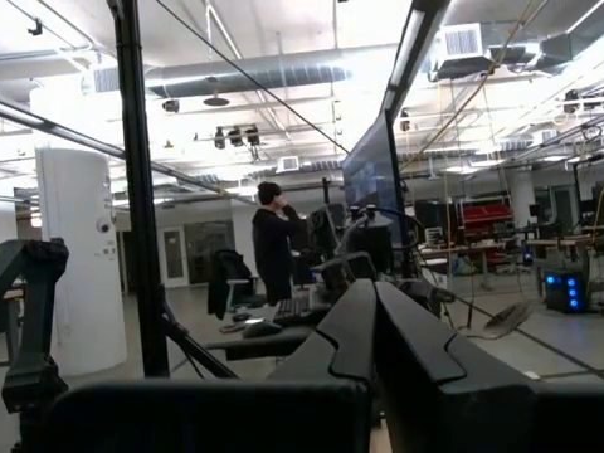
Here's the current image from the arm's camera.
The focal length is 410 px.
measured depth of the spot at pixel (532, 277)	520 centimeters
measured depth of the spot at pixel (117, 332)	387 centimeters
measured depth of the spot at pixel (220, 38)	358 centimeters
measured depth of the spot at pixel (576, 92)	468 centimeters
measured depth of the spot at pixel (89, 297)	377 centimeters
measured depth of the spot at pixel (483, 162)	516 centimeters
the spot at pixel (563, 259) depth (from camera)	478 centimeters
